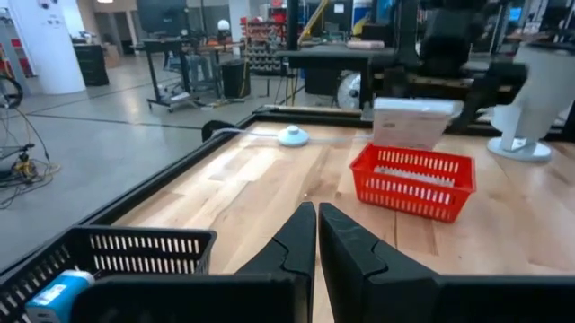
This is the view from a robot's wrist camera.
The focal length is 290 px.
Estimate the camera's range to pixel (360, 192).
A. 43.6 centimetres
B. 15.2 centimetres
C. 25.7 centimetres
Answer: A. 43.6 centimetres
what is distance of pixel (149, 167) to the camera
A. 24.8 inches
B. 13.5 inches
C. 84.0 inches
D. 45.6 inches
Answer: C. 84.0 inches
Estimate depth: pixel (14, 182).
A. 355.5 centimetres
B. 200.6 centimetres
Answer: B. 200.6 centimetres
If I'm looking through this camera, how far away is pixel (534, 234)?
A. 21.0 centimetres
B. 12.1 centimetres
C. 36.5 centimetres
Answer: C. 36.5 centimetres
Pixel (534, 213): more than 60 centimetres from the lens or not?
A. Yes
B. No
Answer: B. No
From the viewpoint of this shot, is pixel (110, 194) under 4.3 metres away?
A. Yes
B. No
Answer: A. Yes
